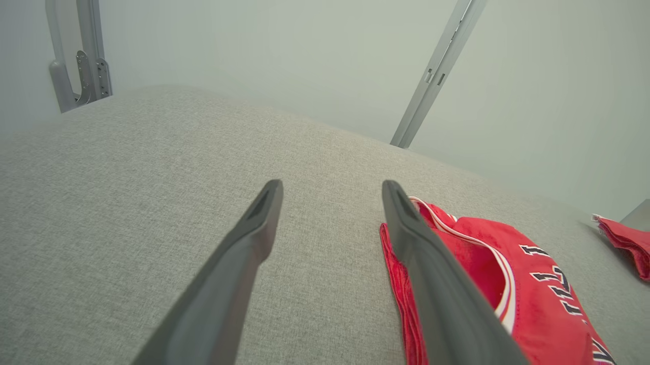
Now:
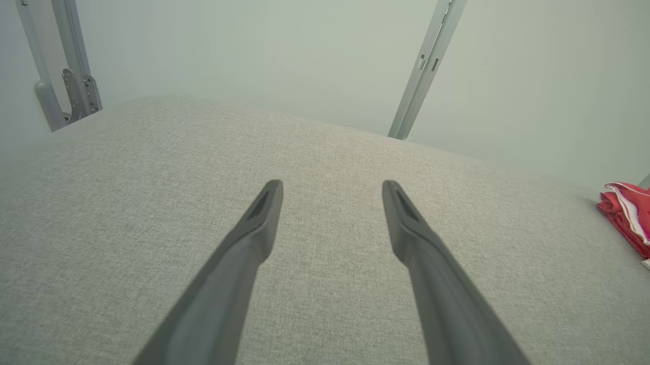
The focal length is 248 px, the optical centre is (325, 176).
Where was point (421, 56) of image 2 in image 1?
[429, 69]
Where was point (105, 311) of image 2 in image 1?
[117, 280]
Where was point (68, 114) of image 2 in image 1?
[78, 95]
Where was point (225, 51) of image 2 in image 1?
[239, 48]
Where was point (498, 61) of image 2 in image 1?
[503, 81]
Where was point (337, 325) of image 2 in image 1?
[333, 313]
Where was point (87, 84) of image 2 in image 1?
[100, 67]
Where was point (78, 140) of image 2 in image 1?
[96, 120]
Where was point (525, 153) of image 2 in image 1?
[522, 172]
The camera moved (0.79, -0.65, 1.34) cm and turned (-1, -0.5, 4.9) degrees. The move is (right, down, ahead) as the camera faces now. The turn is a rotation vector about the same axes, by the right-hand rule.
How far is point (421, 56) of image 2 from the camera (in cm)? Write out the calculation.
In image 1: (429, 69)
Lens distortion: small
With the camera's turn undone = (429, 69) rotated by (1, 0.5, -4.9) degrees = (423, 55)
Shift in x = 423 - 421 = 2 px, too small to triangulate
Depth: about 61.8 cm
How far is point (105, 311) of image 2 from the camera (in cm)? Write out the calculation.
In image 1: (117, 280)
Lens distortion: too large to triangulate
Depth: about 15.0 cm
